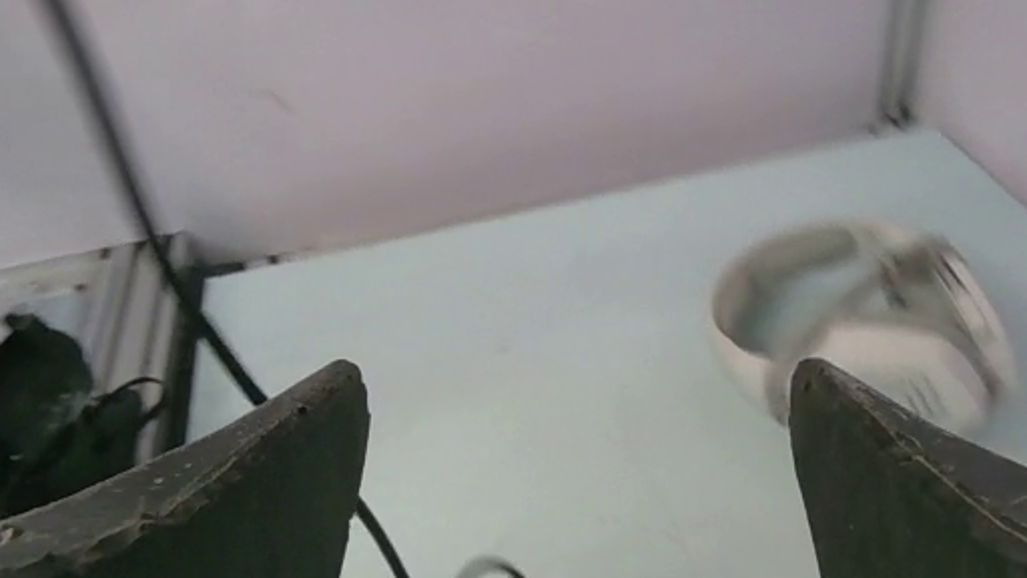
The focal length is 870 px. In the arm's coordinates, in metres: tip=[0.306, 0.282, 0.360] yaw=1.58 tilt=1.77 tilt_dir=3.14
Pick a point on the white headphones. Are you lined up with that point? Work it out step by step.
White headphones: pixel (911, 330)
Going straight down, the gripper lands: below the image
Error right in the image ≈ 0.174 m
Error up in the image ≈ 0.268 m
Image right, in the arm's axes = (cos(yaw), sin(yaw)) = (cos(1.58), sin(1.58)) = (-0.009, 1.000)
Image up, in the arm's axes = (-sin(yaw), cos(yaw)) = (-1.000, -0.009)
Move = error right · image right + error up · image up = 0.174 · (-0.009, 1.000) + 0.268 · (-1.000, -0.009) = (-0.270, 0.172) m
Goal = tip + move = (0.306, 0.282) + (-0.270, 0.172) = (0.036, 0.454) m
Distance to move = √((-0.270)² + 0.172²) = 0.320 m
Lined up (within 0.02 m)? 0.320 ≥ 0.02, so no
